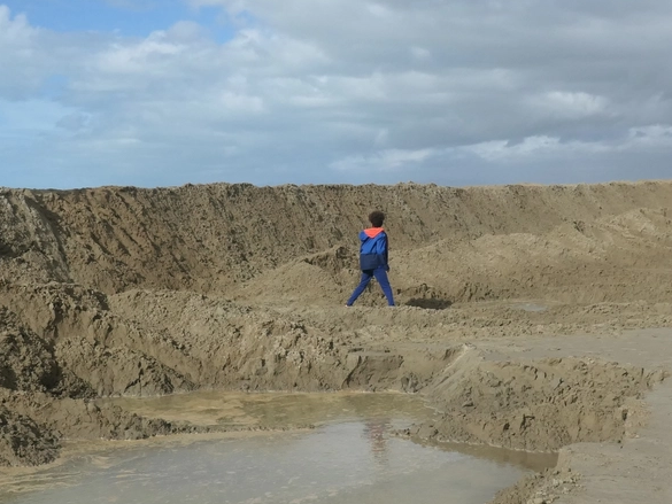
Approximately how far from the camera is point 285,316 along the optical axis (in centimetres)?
1247

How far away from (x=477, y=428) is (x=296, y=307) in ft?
23.5

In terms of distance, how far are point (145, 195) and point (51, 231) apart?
11.0ft

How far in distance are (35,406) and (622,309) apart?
9.22 m

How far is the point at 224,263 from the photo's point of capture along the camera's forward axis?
20.2m

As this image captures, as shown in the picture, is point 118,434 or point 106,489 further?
point 118,434

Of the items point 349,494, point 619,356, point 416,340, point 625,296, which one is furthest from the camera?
point 625,296

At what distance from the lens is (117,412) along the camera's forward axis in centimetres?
862

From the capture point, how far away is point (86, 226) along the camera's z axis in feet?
59.6

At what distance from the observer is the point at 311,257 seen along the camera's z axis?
17.9 metres

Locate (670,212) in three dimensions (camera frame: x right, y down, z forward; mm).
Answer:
(14949, -1715, 40031)

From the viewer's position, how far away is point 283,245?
877 inches

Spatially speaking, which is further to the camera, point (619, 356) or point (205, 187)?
point (205, 187)

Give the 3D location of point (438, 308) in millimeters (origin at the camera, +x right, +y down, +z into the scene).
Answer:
(1853, 1030, 16212)

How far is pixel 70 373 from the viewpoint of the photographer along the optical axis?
9989 millimetres

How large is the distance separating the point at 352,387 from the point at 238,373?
1.35 metres

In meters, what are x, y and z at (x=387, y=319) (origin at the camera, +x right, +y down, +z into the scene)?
(0.74, 0.98, 12.81)

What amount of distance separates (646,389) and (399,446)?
2.28 m

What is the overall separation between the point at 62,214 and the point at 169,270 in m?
2.36

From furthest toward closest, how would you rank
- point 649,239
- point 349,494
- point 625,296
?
point 649,239
point 625,296
point 349,494

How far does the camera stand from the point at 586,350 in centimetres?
992

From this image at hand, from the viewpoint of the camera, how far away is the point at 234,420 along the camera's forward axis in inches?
351

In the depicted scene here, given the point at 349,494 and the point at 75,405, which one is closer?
the point at 349,494
